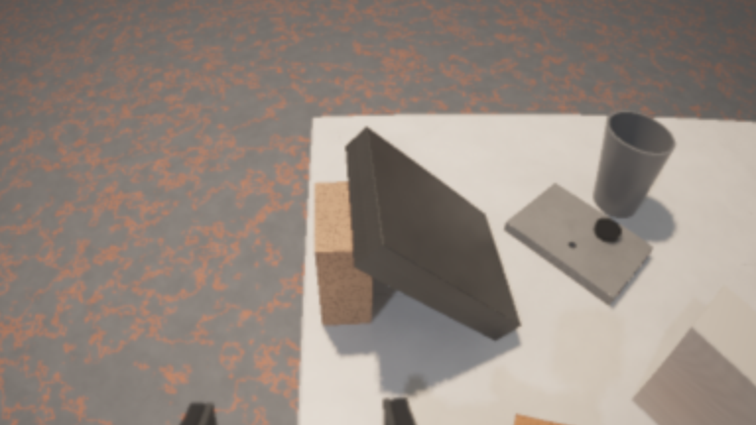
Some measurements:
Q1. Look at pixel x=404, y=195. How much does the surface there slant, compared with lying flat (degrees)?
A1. about 42 degrees

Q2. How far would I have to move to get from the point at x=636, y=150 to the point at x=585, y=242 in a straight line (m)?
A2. about 0.09 m

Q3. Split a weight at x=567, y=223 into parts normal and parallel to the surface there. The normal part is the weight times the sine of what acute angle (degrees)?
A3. about 90 degrees

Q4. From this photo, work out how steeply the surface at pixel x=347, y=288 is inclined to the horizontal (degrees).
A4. about 90 degrees

